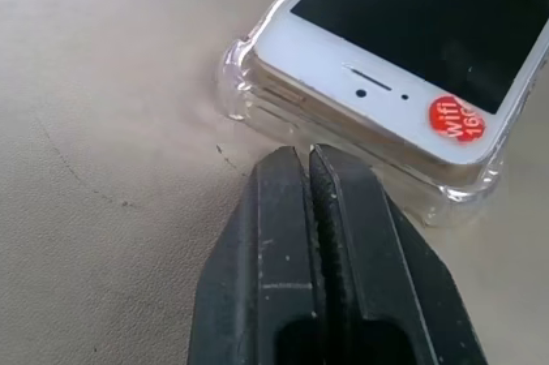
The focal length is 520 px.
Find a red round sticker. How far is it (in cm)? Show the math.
Pixel: (454, 120)
Endpoints: (431, 104), (479, 138)
Size in pixels = √((479 - 431)² + (138 - 104)²) = 59 px
True size ≈ 1.1 cm
Depth = focal length × true size / size in pixels = 520 × 1.1 / 59 = 9.7 cm
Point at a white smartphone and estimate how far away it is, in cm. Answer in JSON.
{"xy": [421, 25], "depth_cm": 11.6}
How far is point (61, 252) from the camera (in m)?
0.10
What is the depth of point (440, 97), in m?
0.10
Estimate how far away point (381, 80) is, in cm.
10.6
